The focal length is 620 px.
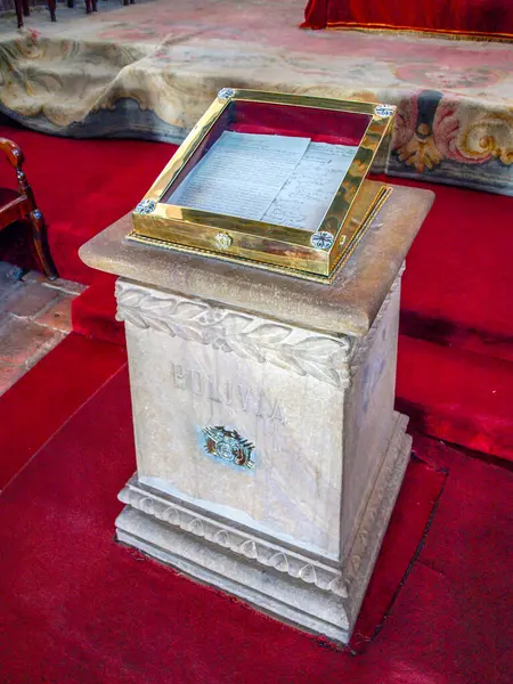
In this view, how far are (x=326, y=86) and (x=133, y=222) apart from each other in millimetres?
1846

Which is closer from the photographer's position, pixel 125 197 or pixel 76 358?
pixel 76 358

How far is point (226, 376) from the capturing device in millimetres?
1234

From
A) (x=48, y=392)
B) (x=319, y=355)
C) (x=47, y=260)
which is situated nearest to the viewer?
(x=319, y=355)

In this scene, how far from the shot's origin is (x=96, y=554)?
151 centimetres

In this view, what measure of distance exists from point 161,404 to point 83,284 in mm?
1422

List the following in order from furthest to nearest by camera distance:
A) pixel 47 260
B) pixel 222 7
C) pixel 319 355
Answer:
pixel 222 7 → pixel 47 260 → pixel 319 355

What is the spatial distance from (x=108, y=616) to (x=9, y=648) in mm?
210

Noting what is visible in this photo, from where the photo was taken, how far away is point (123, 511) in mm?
1534

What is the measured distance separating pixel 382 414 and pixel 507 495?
439 millimetres

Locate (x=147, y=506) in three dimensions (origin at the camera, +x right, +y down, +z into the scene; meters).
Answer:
(-0.27, 0.40, 1.51)

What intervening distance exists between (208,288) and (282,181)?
269 mm

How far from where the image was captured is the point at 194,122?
2.96m

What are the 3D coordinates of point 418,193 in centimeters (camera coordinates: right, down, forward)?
(35, -32, 134)

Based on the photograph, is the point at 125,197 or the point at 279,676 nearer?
the point at 279,676

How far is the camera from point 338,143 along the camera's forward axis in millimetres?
1250

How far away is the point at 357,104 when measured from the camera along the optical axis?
123 centimetres

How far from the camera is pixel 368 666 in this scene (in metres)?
1.28

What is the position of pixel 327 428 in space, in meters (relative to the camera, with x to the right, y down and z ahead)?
(0.14, 0.16, 1.18)

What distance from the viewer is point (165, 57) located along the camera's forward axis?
3.17m

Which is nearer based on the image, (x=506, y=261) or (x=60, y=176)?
(x=506, y=261)

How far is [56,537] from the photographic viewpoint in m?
1.54

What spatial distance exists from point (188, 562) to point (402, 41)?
3.18 m
